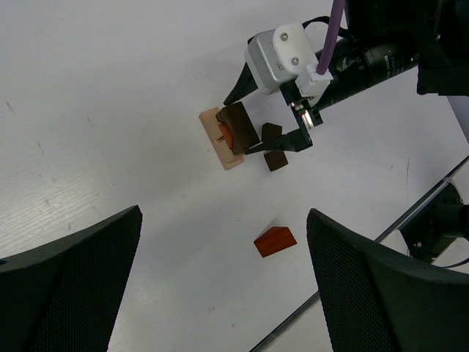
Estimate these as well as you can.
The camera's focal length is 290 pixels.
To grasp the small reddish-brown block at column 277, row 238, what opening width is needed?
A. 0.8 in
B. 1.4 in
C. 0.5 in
B
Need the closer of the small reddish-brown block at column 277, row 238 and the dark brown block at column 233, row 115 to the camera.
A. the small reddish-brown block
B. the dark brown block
B
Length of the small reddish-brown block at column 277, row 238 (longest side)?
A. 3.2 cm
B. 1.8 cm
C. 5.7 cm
C
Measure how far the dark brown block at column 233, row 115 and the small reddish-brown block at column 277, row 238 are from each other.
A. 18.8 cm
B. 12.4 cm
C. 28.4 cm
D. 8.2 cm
A
